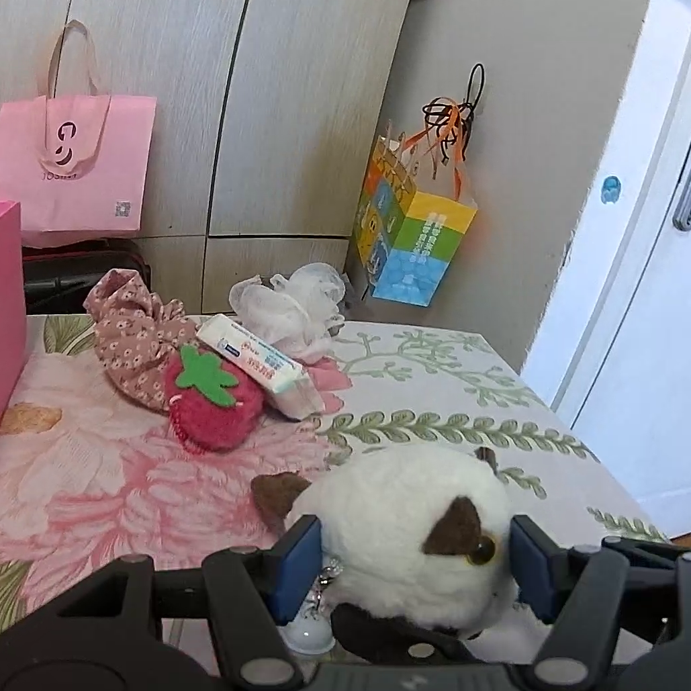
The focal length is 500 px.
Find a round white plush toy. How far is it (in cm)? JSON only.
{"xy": [413, 521], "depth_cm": 13.9}
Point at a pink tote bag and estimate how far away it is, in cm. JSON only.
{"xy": [70, 157], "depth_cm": 63.1}
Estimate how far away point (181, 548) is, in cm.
20.9
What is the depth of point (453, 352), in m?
0.45
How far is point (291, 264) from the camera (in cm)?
113.0
